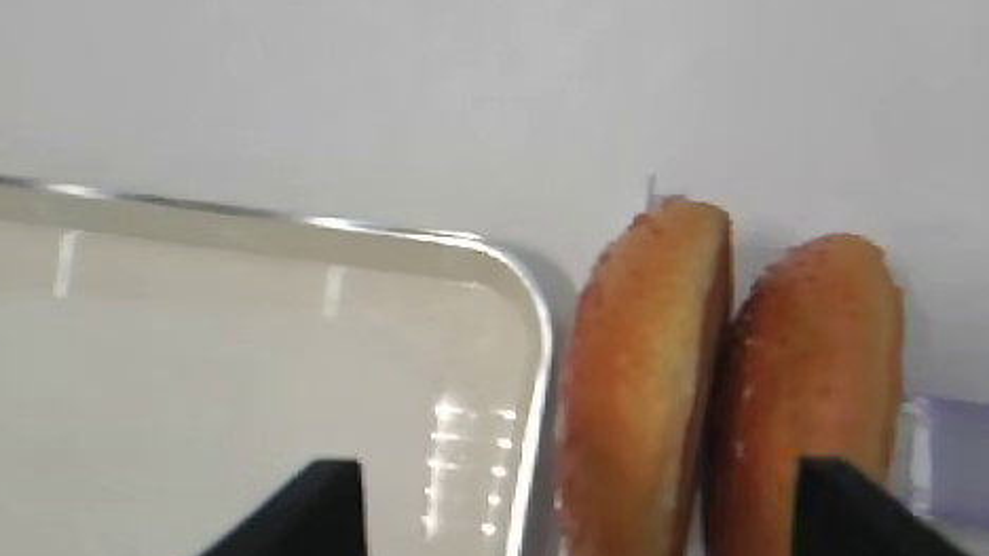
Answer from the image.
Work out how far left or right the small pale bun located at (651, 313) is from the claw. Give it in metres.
right: 0.013 metres
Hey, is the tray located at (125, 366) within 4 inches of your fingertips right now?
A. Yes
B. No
B
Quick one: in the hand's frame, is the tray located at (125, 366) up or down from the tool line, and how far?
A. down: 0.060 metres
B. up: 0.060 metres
A
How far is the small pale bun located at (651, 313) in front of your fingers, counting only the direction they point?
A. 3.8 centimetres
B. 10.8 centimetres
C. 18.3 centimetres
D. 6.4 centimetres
D
